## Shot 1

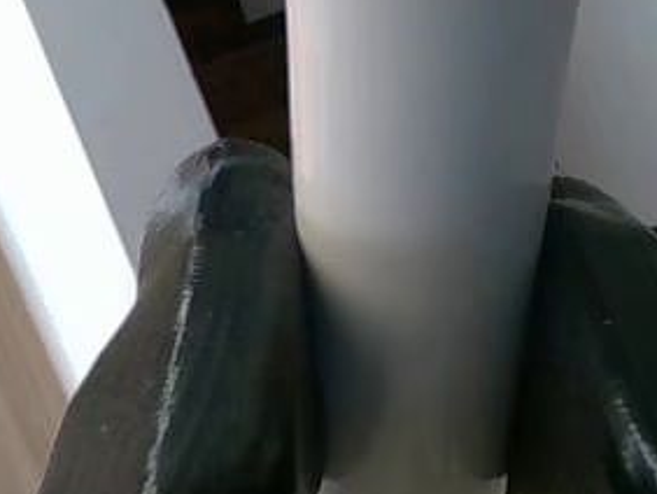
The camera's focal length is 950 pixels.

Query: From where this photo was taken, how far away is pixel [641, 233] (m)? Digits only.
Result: 0.081
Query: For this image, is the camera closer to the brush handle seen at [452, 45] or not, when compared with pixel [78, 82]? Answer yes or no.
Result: yes
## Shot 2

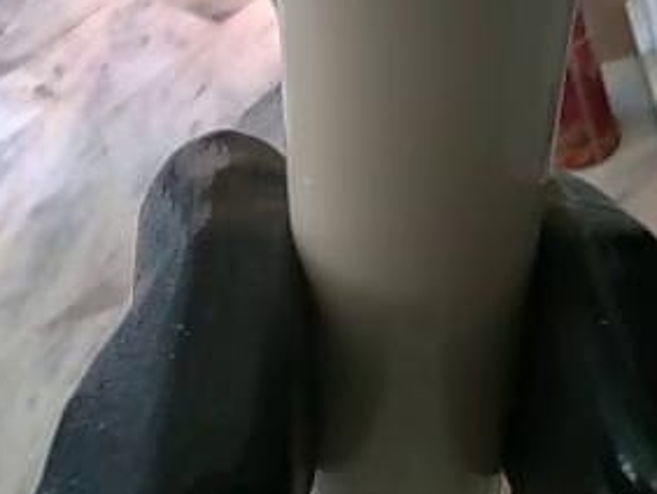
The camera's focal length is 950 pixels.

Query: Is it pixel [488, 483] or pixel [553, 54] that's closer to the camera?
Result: pixel [553, 54]
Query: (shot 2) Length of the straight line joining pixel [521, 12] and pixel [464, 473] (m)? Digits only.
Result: 0.046
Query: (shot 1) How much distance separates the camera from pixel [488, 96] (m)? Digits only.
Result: 0.064
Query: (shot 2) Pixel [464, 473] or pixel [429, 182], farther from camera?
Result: pixel [464, 473]
